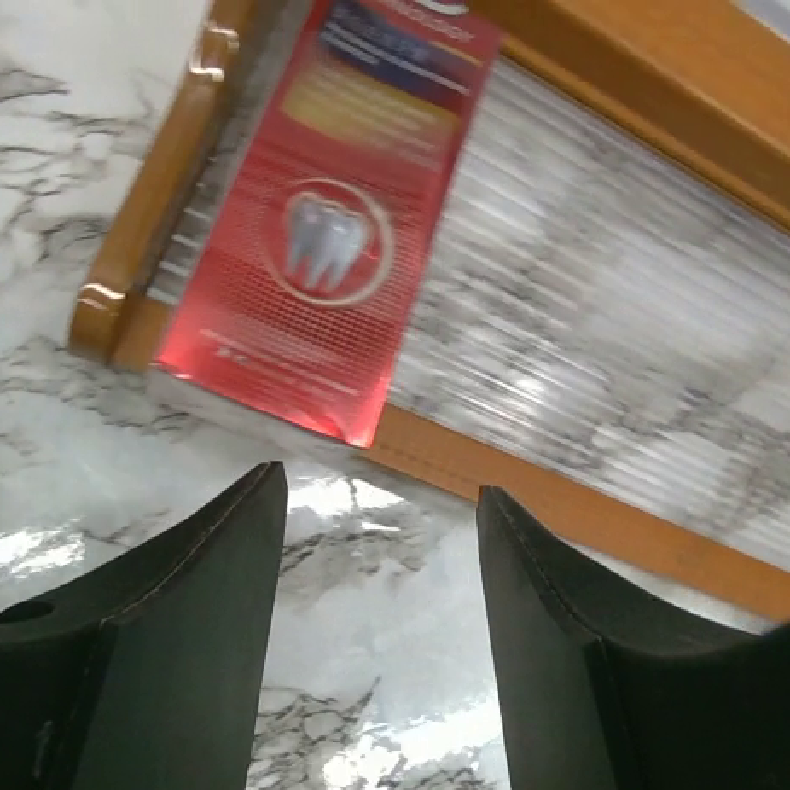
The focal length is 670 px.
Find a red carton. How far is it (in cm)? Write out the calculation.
Position in the image: (292, 314)
Edges: (241, 168), (434, 232)
Size in the image = sqrt((434 - 241)^2 + (232 - 168)^2) = 203 px
Physical size: about 5.3 cm
Depth = focal length * physical size / size in the image = 670 * 5.3 / 203 = 17.5 cm
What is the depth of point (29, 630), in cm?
7.1
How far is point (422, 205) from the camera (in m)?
0.182
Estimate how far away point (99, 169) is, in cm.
21.8
